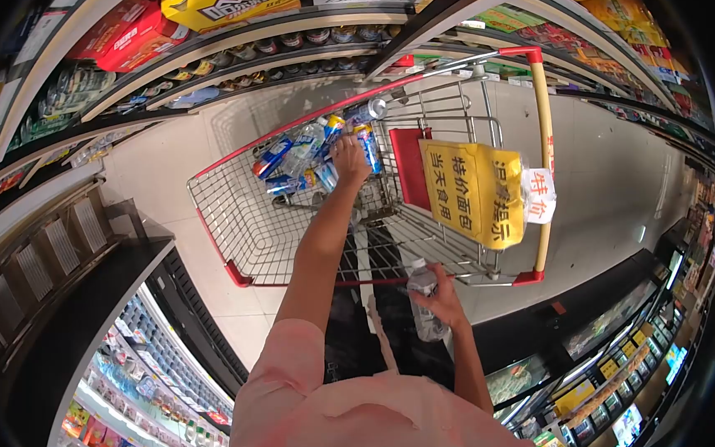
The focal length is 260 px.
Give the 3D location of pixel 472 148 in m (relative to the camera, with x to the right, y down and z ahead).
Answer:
(0.214, -0.140, 0.426)

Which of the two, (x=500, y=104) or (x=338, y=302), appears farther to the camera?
(x=500, y=104)

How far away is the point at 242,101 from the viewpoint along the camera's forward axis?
1.078 m

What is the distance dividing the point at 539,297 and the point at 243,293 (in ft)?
8.313

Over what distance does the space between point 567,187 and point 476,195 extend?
1.942 m

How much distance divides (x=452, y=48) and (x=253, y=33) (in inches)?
27.94

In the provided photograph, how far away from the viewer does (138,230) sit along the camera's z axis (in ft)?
4.206

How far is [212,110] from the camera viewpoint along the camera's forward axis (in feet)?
3.472

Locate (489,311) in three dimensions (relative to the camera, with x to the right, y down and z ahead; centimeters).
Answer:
(117.1, 76.1, 194.0)

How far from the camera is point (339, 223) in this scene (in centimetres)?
47.2

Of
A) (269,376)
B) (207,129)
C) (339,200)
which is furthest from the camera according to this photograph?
(207,129)

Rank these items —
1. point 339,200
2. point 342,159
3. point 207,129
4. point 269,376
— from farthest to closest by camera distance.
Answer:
point 207,129 → point 342,159 → point 339,200 → point 269,376

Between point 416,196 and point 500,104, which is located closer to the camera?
point 416,196

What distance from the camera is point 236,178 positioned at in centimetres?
78.6

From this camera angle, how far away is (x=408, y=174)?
0.687 metres

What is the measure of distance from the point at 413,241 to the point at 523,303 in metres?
1.956

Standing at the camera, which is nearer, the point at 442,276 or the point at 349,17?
the point at 349,17

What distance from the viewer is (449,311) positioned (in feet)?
1.594

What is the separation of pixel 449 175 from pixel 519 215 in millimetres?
176

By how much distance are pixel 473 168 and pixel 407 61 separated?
0.628 meters

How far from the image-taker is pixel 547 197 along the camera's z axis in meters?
0.359

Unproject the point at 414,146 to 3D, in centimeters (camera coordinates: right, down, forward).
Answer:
(14.3, -19.1, 60.6)

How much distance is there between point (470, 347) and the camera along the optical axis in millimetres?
449
